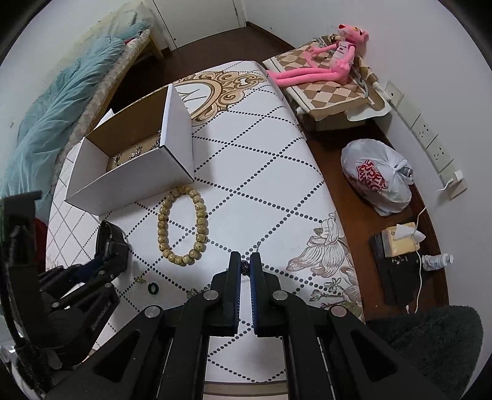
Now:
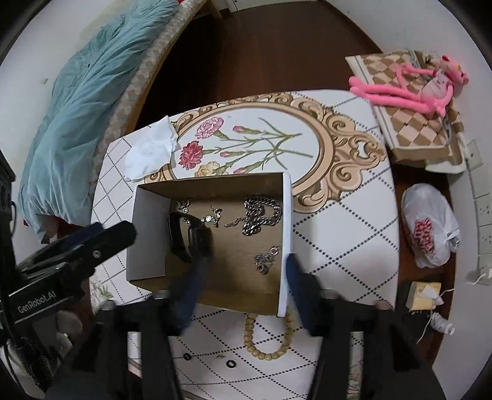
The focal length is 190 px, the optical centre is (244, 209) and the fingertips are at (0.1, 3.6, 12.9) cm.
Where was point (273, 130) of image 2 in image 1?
[180, 94]
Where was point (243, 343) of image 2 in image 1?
[160, 252]
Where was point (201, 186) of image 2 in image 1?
[124, 126]
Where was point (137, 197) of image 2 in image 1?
[83, 145]
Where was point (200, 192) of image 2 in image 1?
[126, 135]
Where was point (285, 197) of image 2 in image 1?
[167, 98]
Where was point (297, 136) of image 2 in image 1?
[195, 91]
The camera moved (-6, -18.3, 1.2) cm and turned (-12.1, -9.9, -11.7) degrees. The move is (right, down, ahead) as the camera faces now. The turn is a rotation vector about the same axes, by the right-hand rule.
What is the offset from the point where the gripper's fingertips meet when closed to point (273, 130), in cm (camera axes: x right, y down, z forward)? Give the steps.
Same point in image 1: (180, 94)
Lens distortion: too large to triangulate
Depth by eye ≈ 24.4 cm
Right of the camera ≈ 4.0 cm
Down from the camera ≈ -10.9 cm
Offset = (right, down, depth) - fingertips = (4.0, -10.9, 24.4) - (0.1, 3.6, 12.9) = (3.9, -14.5, 11.5) cm
Would the fingertips close on that exact spot? no
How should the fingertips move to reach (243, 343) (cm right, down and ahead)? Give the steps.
Same point in image 1: (160, 252)
Lens distortion: too large to triangulate
Depth by eye ≈ 20.0 cm
Right of the camera ≈ -0.2 cm
Down from the camera ≈ 17.2 cm
Offset = (right, down, depth) - fingertips = (-0.2, 17.2, 20.0) - (0.1, 3.6, 12.9) = (-0.3, 13.6, 7.1) cm
Would the fingertips close on that exact spot? no
